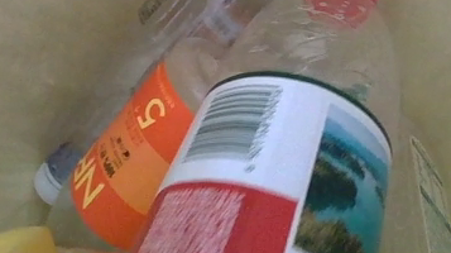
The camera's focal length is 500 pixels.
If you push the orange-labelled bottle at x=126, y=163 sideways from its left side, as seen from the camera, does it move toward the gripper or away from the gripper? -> toward the gripper
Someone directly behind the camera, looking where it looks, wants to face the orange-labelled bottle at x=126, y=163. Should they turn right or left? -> left
